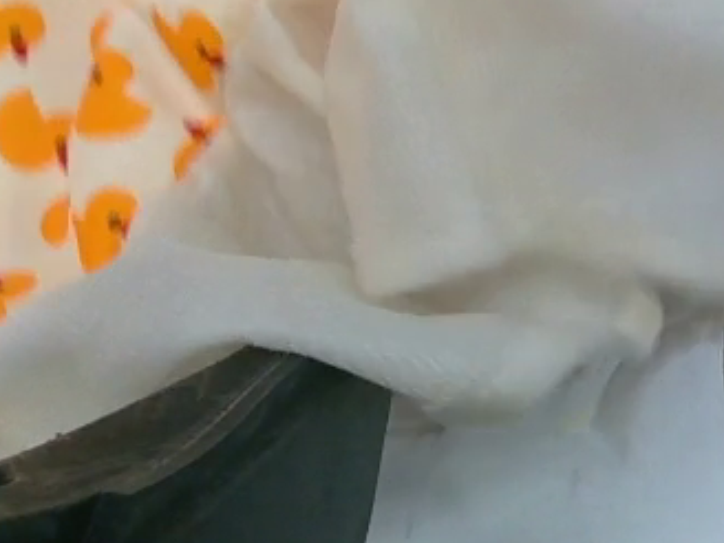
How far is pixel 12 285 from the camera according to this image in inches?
7.01

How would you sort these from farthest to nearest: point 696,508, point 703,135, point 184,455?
point 696,508
point 703,135
point 184,455

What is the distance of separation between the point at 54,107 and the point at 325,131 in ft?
0.252

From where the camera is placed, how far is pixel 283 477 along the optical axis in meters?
0.102

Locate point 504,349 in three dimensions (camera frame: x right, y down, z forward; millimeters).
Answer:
(19, 10, 126)

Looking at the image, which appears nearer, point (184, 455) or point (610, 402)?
point (184, 455)

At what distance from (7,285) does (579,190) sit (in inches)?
4.02

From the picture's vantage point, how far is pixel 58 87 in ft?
0.624

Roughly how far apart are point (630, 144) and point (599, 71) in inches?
0.42

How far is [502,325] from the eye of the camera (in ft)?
0.420

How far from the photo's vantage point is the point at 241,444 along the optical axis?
9.2 cm

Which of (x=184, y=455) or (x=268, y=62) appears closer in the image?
(x=184, y=455)

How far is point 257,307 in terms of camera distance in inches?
4.94

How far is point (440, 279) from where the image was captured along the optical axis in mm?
126

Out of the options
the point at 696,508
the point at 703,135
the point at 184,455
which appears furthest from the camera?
the point at 696,508

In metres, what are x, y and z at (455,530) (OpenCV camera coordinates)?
(0.030, 0.080, 0.305)

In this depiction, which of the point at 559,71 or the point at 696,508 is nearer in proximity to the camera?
the point at 559,71

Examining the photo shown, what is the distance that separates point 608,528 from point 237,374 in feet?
0.776

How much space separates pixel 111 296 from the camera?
129 millimetres

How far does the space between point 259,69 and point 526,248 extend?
44mm

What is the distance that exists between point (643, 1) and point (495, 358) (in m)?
0.050

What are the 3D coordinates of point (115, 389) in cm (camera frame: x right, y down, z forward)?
(-3.0, 1.5, 13.3)

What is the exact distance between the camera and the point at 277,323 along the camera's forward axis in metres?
0.122
